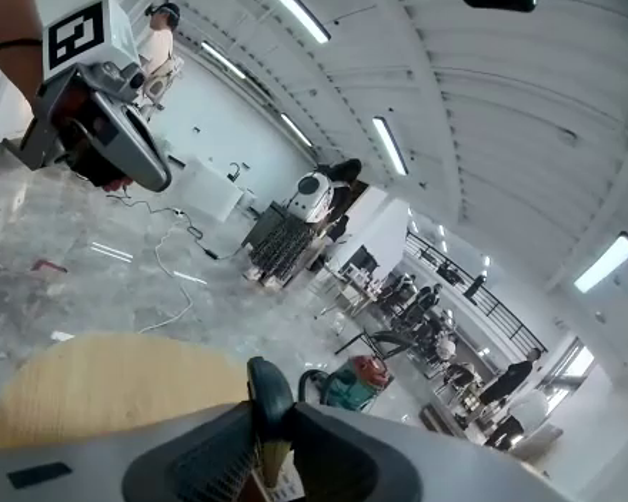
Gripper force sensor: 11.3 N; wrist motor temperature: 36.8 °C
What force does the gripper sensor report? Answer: The gripper force sensor reports 11.3 N.
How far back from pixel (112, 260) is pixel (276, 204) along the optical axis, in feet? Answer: About 6.2 feet.
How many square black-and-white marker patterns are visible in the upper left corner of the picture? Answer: There is one such marker pattern.
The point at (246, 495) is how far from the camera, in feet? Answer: About 0.5 feet.
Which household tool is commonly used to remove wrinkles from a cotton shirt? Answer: A clothes iron
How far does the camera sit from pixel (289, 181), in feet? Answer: About 20.7 feet.
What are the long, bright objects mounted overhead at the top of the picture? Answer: Ceiling lights
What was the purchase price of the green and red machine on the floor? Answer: The photo cannot show that.
